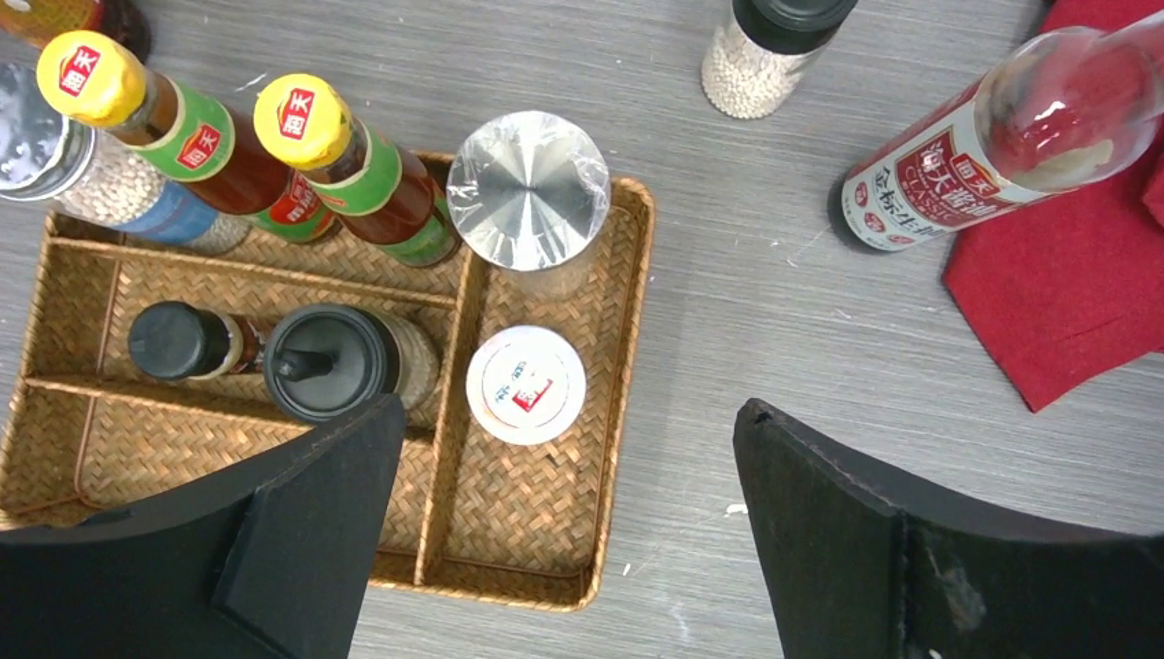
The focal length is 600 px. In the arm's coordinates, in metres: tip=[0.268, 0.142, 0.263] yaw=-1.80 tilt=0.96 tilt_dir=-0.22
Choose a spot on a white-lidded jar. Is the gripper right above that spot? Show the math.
White-lidded jar: at (527, 374)
Where the gripper would land: (572, 399)
Offset right in the image ~ -0.023 m
Offset up in the image ~ 0.013 m
Image right, in the arm's axes = (cos(yaw), sin(yaw)) = (cos(-1.80), sin(-1.80)) = (-0.227, -0.974)
Image up, in the arm's axes = (-sin(yaw), cos(yaw)) = (0.974, -0.227)
Move = offset right * image right + offset up * image up = -0.023 * (-0.227, -0.974) + 0.013 * (0.974, -0.227) = (0.018, 0.019) m
Target = tip + move = (0.268, 0.142) + (0.018, 0.019) = (0.286, 0.161) m
Distance to move = sqrt(0.018**2 + 0.019**2) = 0.026 m
Lined up (within 0.02 m)? 0.026 >= 0.02, so no
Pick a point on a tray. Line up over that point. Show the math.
Tray: at (494, 534)
Where the gripper would land: (572, 399)
Offset right in the image ~ -0.054 m
Offset up in the image ~ -0.091 m
Image right, in the arm's axes = (cos(yaw), sin(yaw)) = (cos(-1.80), sin(-1.80)) = (-0.227, -0.974)
Image up, in the arm's axes = (-sin(yaw), cos(yaw)) = (0.974, -0.227)
Move = offset right * image right + offset up * image up = -0.054 * (-0.227, -0.974) + (-0.091) * (0.974, -0.227) = (-0.076, 0.073) m
Target = tip + move = (0.268, 0.142) + (-0.076, 0.073) = (0.192, 0.215) m
Distance to move = sqrt((-0.076)**2 + 0.073**2) = 0.105 m
Lined up to begin with (within 0.02 m)? 0.105 >= 0.02, so no
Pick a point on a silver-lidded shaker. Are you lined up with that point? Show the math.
Silver-lidded shaker: at (527, 175)
Where the gripper would land: (572, 399)
Offset right in the image ~ -0.017 m
Offset up in the image ~ 0.095 m
Image right, in the arm's axes = (cos(yaw), sin(yaw)) = (cos(-1.80), sin(-1.80)) = (-0.227, -0.974)
Image up, in the arm's axes = (-sin(yaw), cos(yaw)) = (0.974, -0.227)
Move = offset right * image right + offset up * image up = -0.017 * (-0.227, -0.974) + 0.095 * (0.974, -0.227) = (0.096, -0.005) m
Target = tip + move = (0.268, 0.142) + (0.096, -0.005) = (0.364, 0.137) m
Distance to move = sqrt(0.096**2 + (-0.005)**2) = 0.096 m
Lined up (within 0.02 m)? 0.096 >= 0.02, so no
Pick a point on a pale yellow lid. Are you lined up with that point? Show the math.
Pale yellow lid: at (91, 74)
Where the gripper would land: (572, 399)
Offset right in the image ~ -0.173 m
Offset up in the image ~ 0.121 m
Image right, in the arm's axes = (cos(yaw), sin(yaw)) = (cos(-1.80), sin(-1.80)) = (-0.227, -0.974)
Image up, in the arm's axes = (-sin(yaw), cos(yaw)) = (0.974, -0.227)
Move = offset right * image right + offset up * image up = -0.173 * (-0.227, -0.974) + 0.121 * (0.974, -0.227) = (0.157, 0.141) m
Target = tip + move = (0.268, 0.142) + (0.157, 0.141) = (0.425, 0.283) m
Distance to move = sqrt(0.157**2 + 0.141**2) = 0.211 m
Lined up (within 0.02 m)? 0.211 >= 0.02, so no
